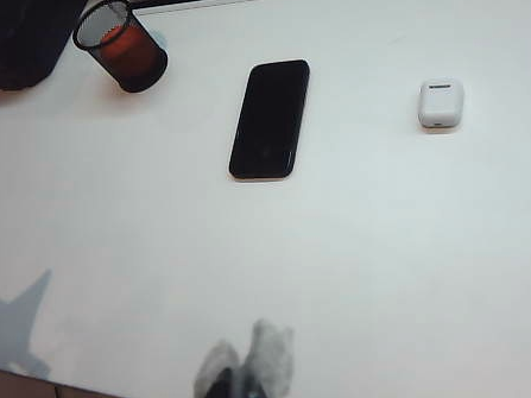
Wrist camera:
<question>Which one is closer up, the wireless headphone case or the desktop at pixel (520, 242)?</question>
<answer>The desktop.</answer>
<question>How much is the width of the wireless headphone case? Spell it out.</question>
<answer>Two inches.</answer>
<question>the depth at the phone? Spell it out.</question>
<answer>Twenty-six inches.</answer>
